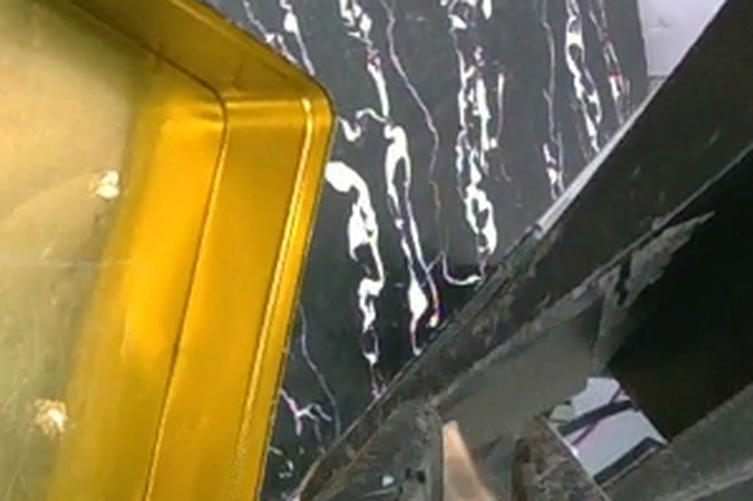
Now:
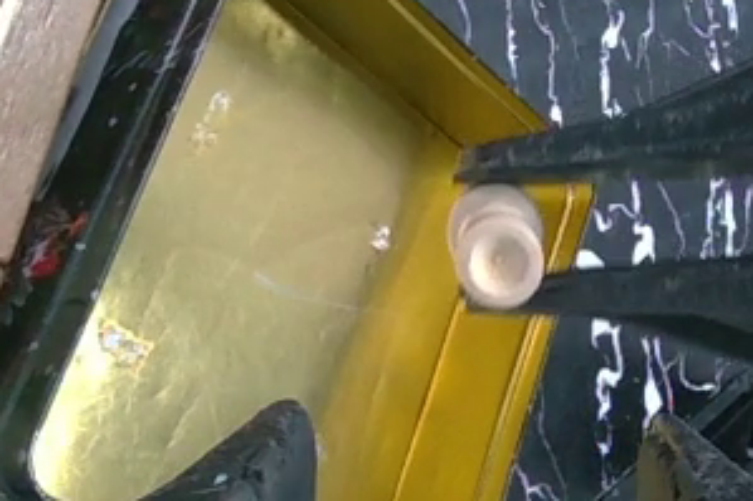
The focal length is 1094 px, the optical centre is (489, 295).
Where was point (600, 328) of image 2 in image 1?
[359, 242]
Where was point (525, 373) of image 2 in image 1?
[280, 309]
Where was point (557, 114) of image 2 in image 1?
[293, 24]
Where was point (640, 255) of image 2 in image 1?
[394, 160]
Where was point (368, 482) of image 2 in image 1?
[125, 440]
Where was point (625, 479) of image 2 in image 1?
[397, 384]
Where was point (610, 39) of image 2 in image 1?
out of view
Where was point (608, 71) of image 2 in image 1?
out of view
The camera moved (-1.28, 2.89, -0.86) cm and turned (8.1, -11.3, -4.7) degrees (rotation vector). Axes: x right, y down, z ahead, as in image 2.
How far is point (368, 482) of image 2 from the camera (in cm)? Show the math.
Match in image 1: (125, 440)
Lens distortion: small
Without the rotation = (125, 440) rotated by (-8.1, 11.3, 4.7) degrees = (330, 570)
Parallax in y = 570 - 482 = 88 px
Pixels from centre = 570 - 295 = 275 px
Depth = (focal length * move down - pixels from centre * move ahead) / parallax = (1094 * 2.89 - 275 * (-0.86)) / 88 = (3161.66 - (-236.5)) / 88 = 3398.16 / 88 = 38.6 cm
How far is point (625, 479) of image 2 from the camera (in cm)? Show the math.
Match in image 1: (397, 384)
Lens distortion: small
Without the rotation = (397, 384) rotated by (-8.1, 11.3, 4.7) degrees = (600, 544)
Parallax in y = 544 - 479 = 65 px
Pixels from centre = 544 - 295 = 249 px
Depth = (focal length * move down - pixels from centre * move ahead) / parallax = (1094 * 2.89 - 249 * (-0.86)) / 65 = (3161.66 - (-214.14)) / 65 = 3375.8 / 65 = 51.9 cm
